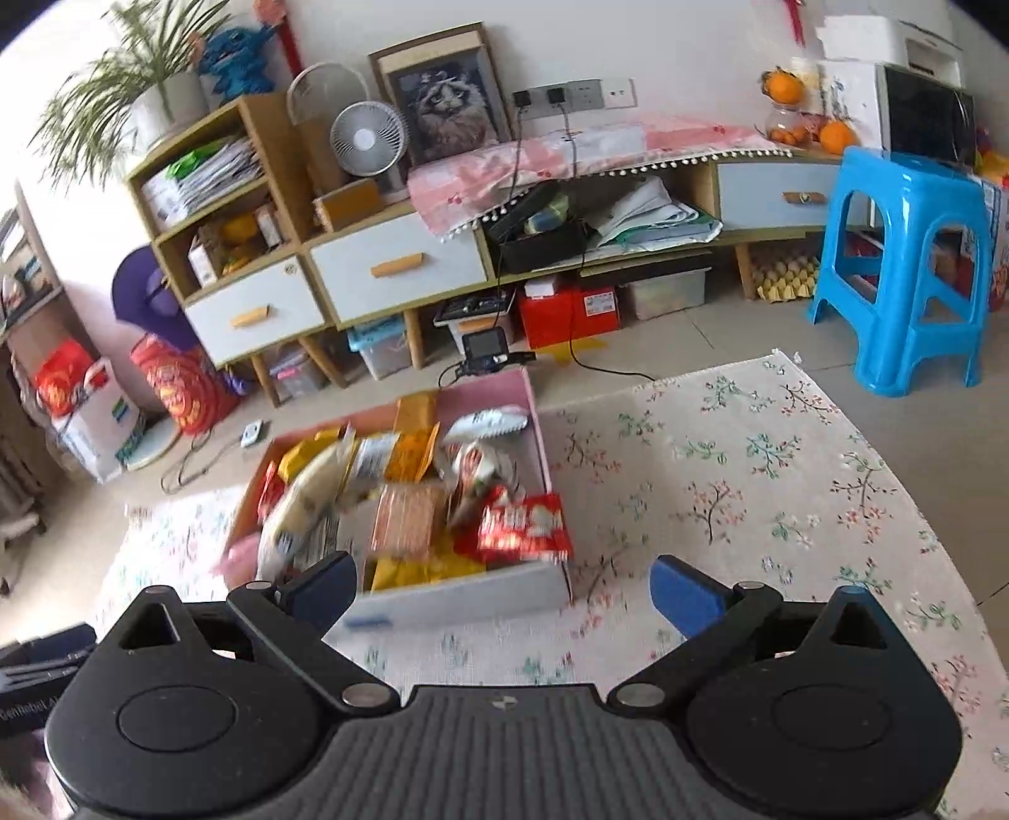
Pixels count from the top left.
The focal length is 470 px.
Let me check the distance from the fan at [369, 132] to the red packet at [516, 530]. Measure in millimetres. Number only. 1005
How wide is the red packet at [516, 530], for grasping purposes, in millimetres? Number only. 47
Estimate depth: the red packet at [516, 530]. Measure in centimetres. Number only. 24.6
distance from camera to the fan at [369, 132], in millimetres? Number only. 844
